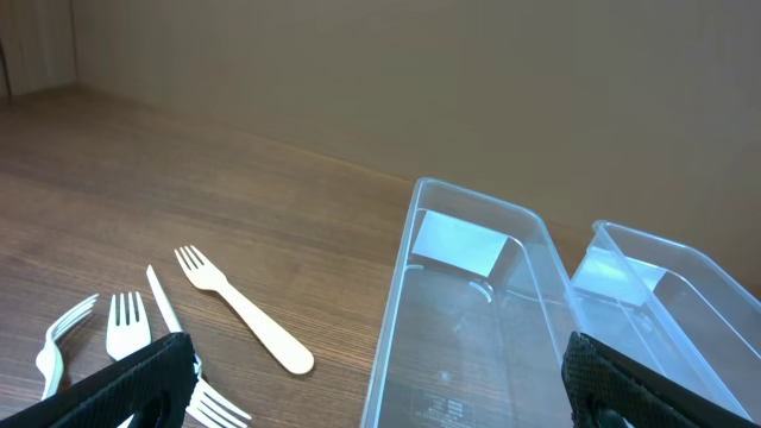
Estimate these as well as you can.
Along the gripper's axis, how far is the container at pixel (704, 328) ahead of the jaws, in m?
0.229
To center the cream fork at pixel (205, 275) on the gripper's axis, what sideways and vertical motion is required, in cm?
left 15.2, then down 12.0
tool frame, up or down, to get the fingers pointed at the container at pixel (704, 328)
down
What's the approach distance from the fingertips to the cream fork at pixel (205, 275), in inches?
8.0
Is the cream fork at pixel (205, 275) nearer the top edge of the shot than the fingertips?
yes
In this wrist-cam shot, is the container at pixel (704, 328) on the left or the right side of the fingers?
right
